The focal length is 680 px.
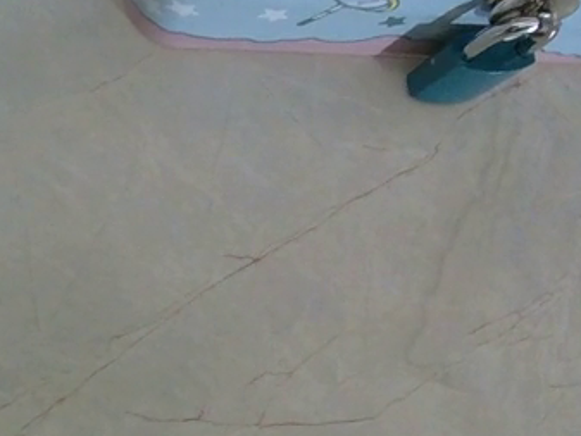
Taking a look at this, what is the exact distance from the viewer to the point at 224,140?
0.168 metres

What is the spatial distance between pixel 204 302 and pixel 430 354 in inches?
2.46

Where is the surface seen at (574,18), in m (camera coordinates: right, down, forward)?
(0.069, -0.049, 0.162)

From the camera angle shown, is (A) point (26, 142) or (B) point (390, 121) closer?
(A) point (26, 142)

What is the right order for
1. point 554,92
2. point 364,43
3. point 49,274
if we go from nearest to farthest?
point 49,274 → point 364,43 → point 554,92

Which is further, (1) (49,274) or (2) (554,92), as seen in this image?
(2) (554,92)

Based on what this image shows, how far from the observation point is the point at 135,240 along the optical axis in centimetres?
15.9

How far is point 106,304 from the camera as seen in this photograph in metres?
0.155

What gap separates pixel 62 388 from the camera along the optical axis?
0.492ft

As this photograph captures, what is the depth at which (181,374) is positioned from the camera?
15.8 cm

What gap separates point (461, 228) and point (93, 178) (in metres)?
0.097

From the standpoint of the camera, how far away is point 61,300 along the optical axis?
0.152 m

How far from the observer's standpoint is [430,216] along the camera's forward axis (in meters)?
0.184

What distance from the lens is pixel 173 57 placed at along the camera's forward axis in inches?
6.55

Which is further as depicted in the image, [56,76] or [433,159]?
[433,159]

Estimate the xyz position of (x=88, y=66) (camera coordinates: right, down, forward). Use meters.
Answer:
(-0.046, -0.035, 0.160)

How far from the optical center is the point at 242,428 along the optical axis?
161mm

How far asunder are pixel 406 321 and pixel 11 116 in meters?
0.107

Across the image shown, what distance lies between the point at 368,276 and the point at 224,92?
59 mm

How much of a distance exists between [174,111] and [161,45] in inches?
0.63

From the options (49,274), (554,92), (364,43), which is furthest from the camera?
(554,92)

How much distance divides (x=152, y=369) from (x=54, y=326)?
0.077ft

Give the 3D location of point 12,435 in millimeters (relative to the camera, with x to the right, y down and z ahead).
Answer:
(-59, 46, 146)
